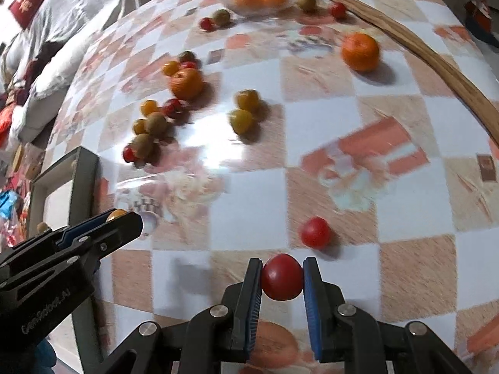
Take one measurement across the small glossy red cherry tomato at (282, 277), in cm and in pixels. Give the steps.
True span ≈ 2.3 cm
Edge pixels: (282, 253), (282, 301)
Span in pixels = 301 - 253 = 48 px
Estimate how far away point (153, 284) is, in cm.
19.1
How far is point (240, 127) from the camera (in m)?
0.19
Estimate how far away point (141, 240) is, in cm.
20.3
